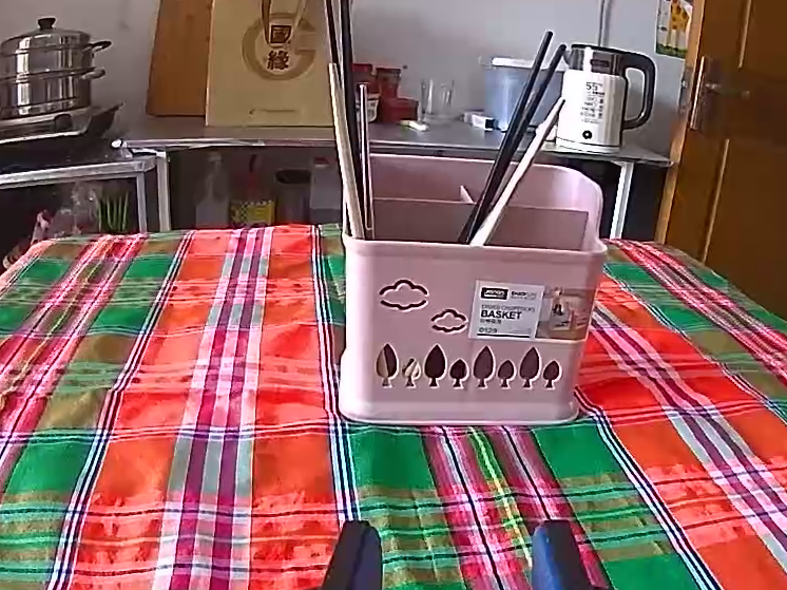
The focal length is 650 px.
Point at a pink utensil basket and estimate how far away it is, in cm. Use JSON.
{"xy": [455, 335], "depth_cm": 36.3}
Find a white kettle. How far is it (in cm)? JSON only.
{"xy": [595, 82], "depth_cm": 127.2}
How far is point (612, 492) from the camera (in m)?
0.34
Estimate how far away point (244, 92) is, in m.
1.26
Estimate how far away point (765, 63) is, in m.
1.36
